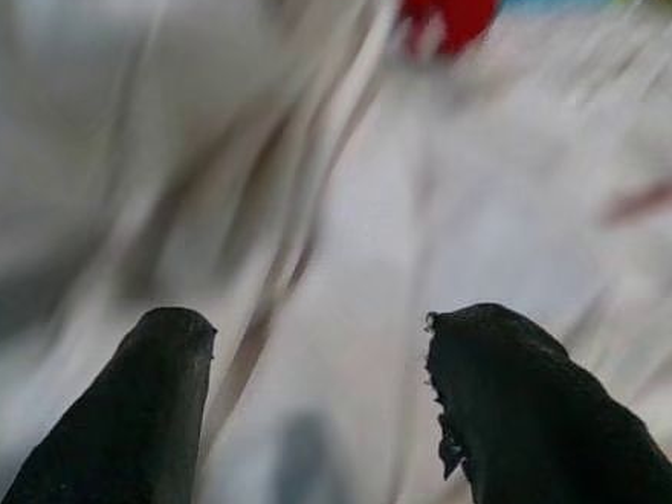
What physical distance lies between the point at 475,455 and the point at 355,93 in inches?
8.60

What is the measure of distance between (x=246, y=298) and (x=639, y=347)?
12.9 cm

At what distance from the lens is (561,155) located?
0.281 meters

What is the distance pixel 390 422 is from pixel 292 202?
95 millimetres

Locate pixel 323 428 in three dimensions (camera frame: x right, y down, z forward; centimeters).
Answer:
(-0.4, 4.9, 17.0)

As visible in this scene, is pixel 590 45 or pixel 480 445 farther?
pixel 590 45

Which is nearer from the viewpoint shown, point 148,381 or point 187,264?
point 148,381

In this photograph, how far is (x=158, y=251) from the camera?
22.8cm

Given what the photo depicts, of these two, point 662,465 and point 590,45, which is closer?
point 662,465

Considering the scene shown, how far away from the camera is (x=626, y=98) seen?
32.5cm

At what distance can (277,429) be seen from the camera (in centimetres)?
17.2

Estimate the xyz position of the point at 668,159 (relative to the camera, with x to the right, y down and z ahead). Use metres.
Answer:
(0.149, -0.041, 0.290)

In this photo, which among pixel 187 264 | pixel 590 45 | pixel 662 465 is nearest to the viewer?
pixel 662 465

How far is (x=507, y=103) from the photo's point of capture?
307 millimetres

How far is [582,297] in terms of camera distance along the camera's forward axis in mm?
223

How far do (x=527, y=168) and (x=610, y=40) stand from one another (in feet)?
0.400

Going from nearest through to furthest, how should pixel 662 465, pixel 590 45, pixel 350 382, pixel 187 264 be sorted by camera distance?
pixel 662 465
pixel 350 382
pixel 187 264
pixel 590 45

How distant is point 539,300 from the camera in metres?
0.222

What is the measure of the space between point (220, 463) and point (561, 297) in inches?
5.14

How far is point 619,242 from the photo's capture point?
245 mm

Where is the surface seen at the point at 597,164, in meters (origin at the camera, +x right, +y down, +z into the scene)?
(0.114, -0.038, 0.281)

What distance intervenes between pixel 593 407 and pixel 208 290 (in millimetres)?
156

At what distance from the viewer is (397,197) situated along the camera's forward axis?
0.793ft
